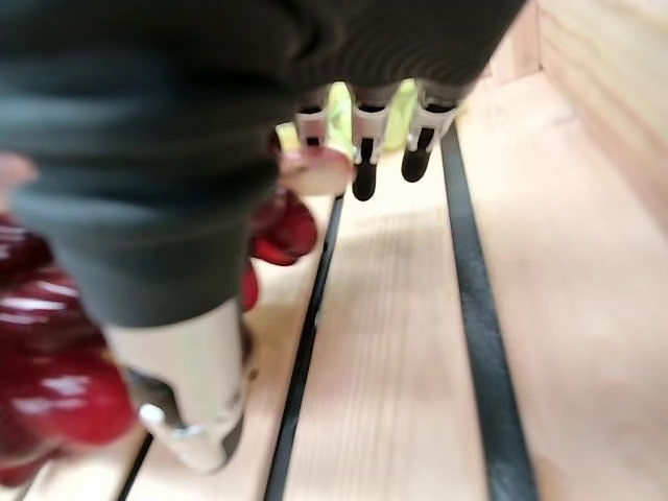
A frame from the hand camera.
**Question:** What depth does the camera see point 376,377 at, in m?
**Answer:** Approximately 0.129 m.

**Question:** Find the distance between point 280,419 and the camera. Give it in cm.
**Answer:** Approximately 13.2 cm.

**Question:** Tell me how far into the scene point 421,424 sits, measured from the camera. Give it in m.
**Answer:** Approximately 0.111 m.

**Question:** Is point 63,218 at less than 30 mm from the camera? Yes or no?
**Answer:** No.

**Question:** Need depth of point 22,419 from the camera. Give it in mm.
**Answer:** Approximately 99 mm.

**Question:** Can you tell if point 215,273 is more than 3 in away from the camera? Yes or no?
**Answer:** No.

